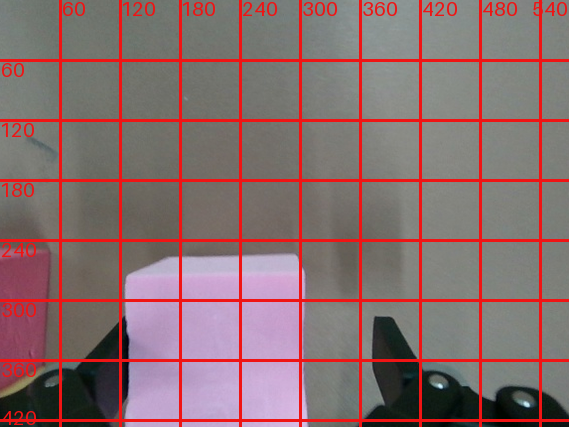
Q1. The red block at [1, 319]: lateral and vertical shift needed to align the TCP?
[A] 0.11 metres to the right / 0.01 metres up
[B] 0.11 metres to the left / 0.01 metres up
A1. B

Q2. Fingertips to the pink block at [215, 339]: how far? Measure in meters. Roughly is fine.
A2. 0.04 metres

